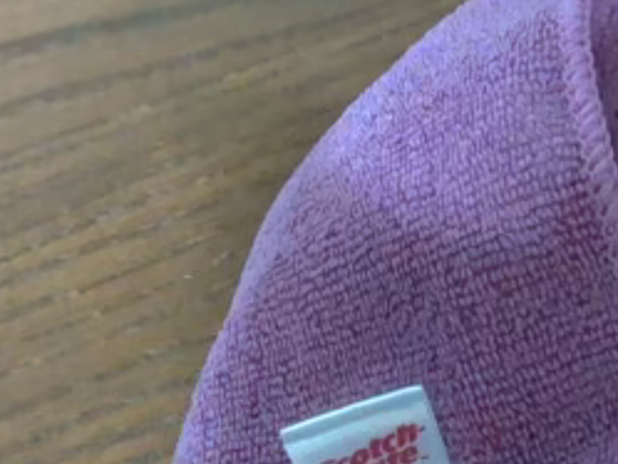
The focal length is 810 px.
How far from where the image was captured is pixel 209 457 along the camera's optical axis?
0.133m

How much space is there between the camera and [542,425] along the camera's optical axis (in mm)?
106

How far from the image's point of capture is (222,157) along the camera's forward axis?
0.187 m

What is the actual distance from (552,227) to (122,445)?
104 millimetres

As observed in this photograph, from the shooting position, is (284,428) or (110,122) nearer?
(284,428)

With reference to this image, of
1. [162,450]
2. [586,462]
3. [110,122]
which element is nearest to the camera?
[586,462]

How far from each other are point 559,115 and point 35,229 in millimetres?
124

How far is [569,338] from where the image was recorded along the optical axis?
0.347ft

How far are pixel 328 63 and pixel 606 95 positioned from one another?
63 mm

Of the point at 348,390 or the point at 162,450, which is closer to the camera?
the point at 348,390

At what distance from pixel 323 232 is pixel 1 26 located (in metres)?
0.118

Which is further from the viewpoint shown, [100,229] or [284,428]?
[100,229]

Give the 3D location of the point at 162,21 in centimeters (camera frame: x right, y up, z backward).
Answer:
(-3.2, 4.9, -20.1)

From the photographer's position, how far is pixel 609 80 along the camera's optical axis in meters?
0.157

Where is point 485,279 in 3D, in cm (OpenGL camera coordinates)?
(2.5, -0.7, -11.3)

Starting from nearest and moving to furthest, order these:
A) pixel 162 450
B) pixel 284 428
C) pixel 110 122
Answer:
pixel 284 428 → pixel 162 450 → pixel 110 122

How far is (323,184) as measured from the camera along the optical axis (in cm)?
14.0

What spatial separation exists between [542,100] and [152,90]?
105mm

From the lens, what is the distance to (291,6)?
0.635ft

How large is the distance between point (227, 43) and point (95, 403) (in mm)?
83

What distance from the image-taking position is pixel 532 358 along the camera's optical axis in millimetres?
108

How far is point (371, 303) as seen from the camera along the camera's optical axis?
0.123 m

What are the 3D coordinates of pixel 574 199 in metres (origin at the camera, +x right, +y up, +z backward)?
(0.037, 0.005, -0.109)
